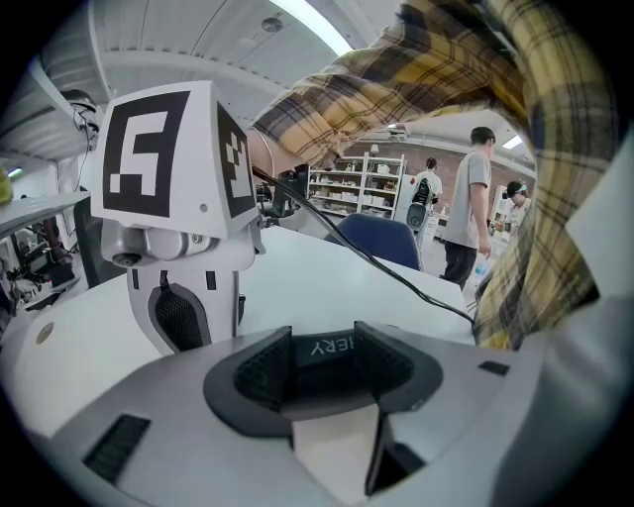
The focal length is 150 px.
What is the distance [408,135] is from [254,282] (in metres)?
4.958

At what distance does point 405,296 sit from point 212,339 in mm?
295

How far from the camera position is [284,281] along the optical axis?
0.267 m

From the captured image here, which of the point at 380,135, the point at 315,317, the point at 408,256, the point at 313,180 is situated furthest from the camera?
the point at 313,180

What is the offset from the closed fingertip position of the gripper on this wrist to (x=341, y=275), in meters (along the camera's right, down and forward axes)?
(0.038, -0.007, 0.191)

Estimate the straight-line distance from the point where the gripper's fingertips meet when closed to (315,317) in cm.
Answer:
9.9

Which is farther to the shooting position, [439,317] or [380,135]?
[380,135]

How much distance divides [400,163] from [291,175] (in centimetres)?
279.2

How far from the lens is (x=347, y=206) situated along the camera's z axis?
15.343 feet

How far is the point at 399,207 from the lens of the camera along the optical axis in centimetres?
352.8

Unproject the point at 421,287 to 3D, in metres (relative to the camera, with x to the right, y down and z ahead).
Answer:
(0.218, 0.074, 0.277)

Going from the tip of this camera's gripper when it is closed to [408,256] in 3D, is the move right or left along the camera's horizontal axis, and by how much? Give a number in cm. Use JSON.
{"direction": "right", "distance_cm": 34.3}

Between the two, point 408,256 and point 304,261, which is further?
point 408,256

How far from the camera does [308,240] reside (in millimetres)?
465

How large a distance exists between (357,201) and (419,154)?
2.227m

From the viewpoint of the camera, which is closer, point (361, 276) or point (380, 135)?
point (361, 276)

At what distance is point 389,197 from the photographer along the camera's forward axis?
12.371ft

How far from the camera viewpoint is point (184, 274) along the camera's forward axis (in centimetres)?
9.3

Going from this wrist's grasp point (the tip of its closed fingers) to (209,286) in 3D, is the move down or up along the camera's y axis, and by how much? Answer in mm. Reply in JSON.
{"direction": "up", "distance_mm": 28}

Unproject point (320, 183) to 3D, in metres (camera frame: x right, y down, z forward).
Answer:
(0.062, -2.321, 4.735)

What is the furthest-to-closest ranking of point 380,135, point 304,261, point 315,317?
point 380,135 → point 304,261 → point 315,317

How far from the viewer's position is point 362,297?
0.808 feet

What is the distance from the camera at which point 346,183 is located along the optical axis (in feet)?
14.152

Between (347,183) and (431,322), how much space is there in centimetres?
473.4

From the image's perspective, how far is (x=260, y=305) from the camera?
20.8 cm

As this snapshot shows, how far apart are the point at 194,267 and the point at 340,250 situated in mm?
353

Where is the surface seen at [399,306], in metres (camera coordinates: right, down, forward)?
(0.138, 0.091, 0.229)
